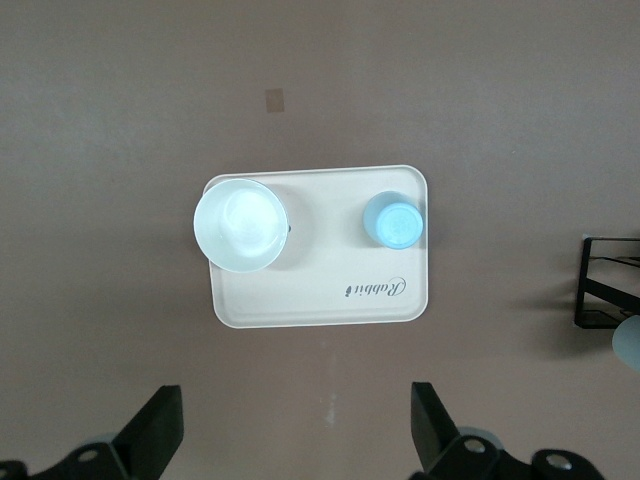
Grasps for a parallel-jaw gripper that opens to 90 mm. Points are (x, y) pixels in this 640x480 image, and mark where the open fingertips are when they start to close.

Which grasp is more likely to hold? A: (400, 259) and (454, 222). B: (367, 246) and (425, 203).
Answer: B

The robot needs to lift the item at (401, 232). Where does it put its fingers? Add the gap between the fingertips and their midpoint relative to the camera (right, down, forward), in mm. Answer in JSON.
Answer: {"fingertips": [[373, 246], [412, 194]], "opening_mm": 79, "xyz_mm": [85, -28, 476]}

